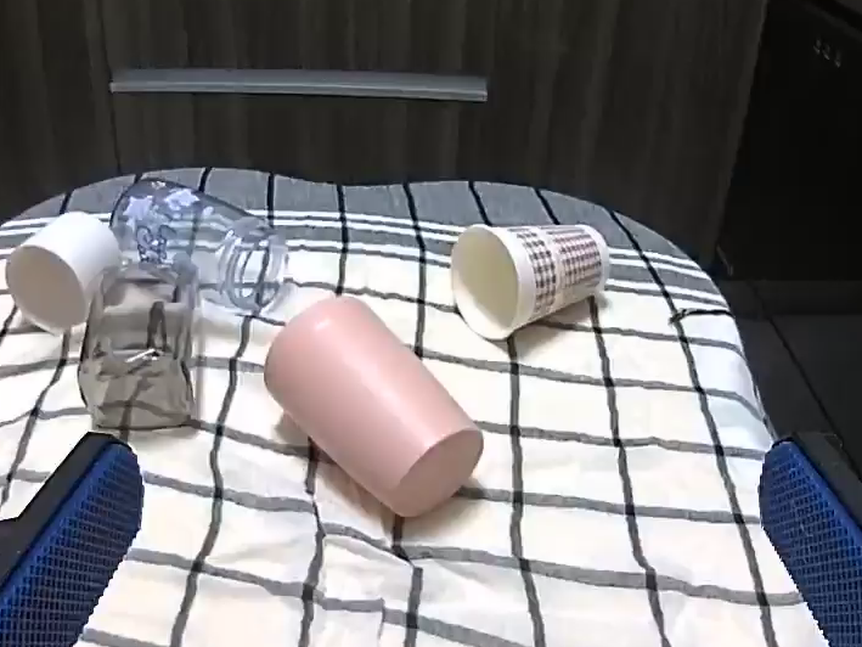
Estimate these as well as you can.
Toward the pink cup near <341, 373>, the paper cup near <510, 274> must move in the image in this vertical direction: down.
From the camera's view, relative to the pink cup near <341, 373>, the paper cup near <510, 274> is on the right.
